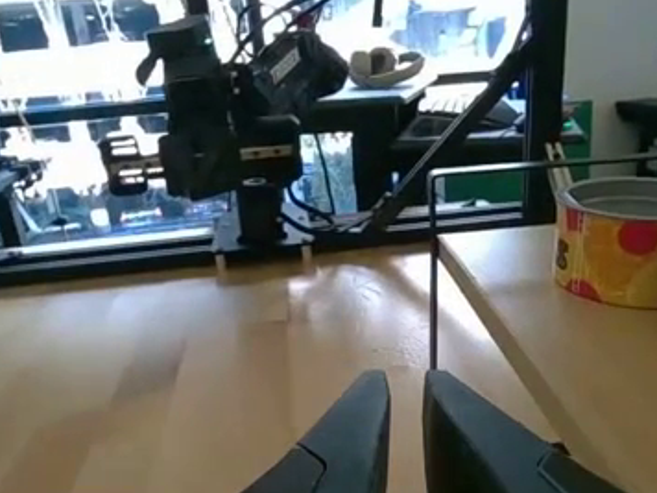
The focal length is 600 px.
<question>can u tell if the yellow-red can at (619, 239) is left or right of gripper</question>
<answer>Right</answer>
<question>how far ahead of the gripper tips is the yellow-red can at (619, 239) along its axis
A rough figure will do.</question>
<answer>111 mm</answer>
